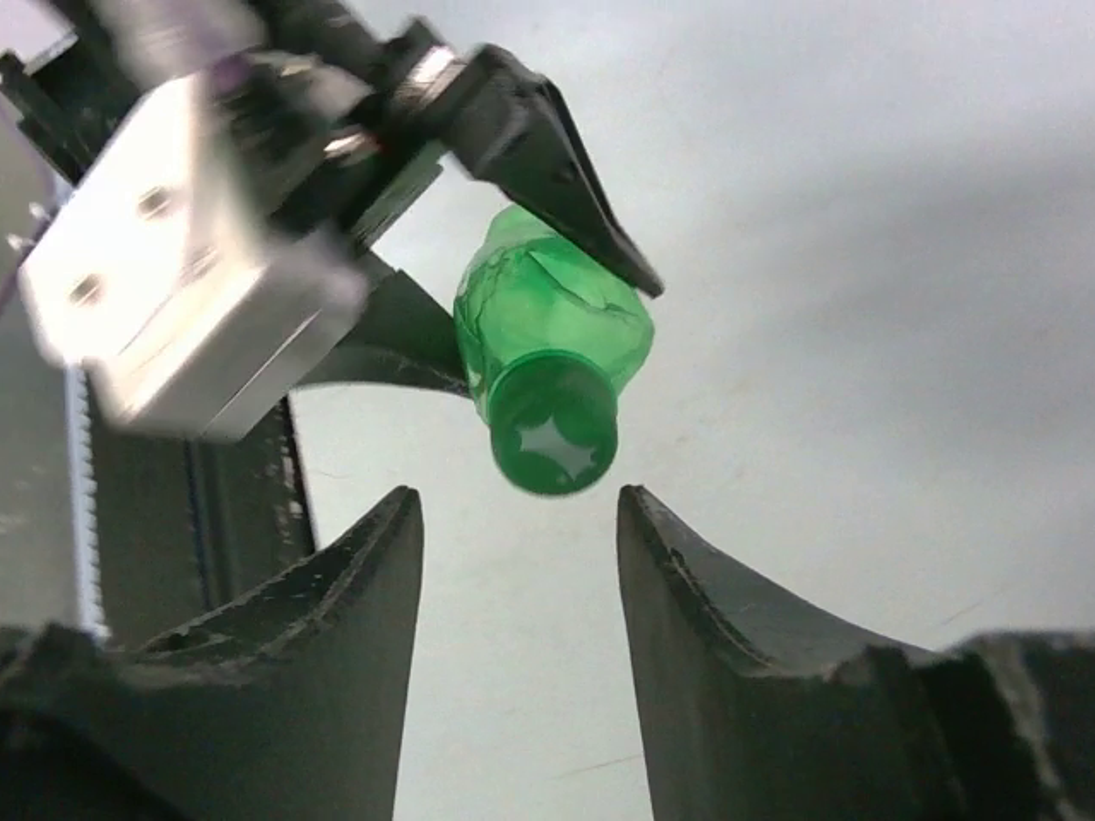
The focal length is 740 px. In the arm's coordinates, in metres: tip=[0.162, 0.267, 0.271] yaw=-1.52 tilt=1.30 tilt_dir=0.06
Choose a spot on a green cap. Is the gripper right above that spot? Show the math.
Green cap: at (553, 397)
Where the gripper would land: (554, 644)
Error right in the picture ≈ 0.007 m
Error up in the picture ≈ 0.028 m
Picture right, in the arm's axes = (cos(yaw), sin(yaw)) = (cos(-1.52), sin(-1.52)) = (0.051, -0.999)
Picture up, in the arm's axes = (-sin(yaw), cos(yaw)) = (0.999, 0.051)
Move = error right × picture right + error up × picture up = 0.007 × (0.051, -0.999) + 0.028 × (0.999, 0.051) = (0.028, -0.006) m
Target = tip + move = (0.162, 0.267) + (0.028, -0.006) = (0.190, 0.261) m
Distance to move = √(0.028² + (-0.006)²) = 0.029 m
Lined up (within 0.02 m)? 0.029 ≥ 0.02, so no
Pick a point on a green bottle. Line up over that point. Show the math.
Green bottle: at (553, 320)
Where the gripper would land: (554, 644)
Error right in the picture ≈ 0.007 m
Error up in the picture ≈ 0.059 m
Picture right, in the arm's axes = (cos(yaw), sin(yaw)) = (cos(-1.52), sin(-1.52)) = (0.051, -0.999)
Picture up, in the arm's axes = (-sin(yaw), cos(yaw)) = (0.999, 0.051)
Move = error right × picture right + error up × picture up = 0.007 × (0.051, -0.999) + 0.059 × (0.999, 0.051) = (0.059, -0.004) m
Target = tip + move = (0.162, 0.267) + (0.059, -0.004) = (0.221, 0.263) m
Distance to move = √(0.059² + (-0.004)²) = 0.059 m
Lined up to begin with (within 0.02 m)? 0.059 ≥ 0.02, so no
